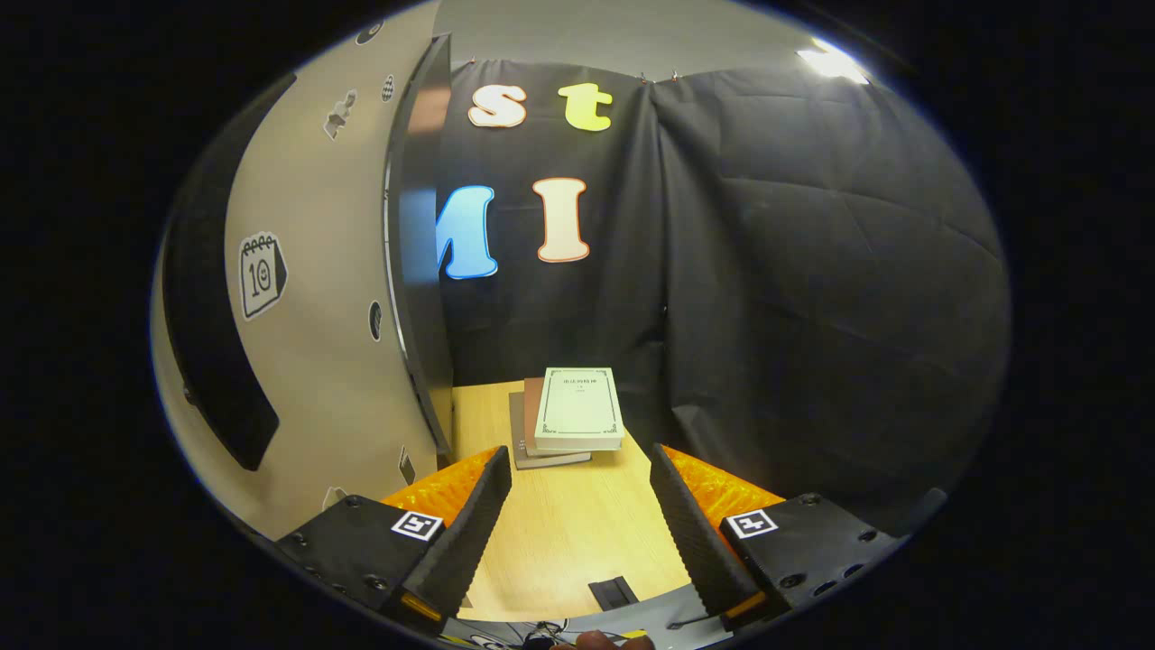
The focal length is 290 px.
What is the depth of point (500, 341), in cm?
85.8
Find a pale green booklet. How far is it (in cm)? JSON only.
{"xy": [579, 413], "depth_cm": 54.6}
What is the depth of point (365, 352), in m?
0.220
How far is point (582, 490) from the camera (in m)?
0.490
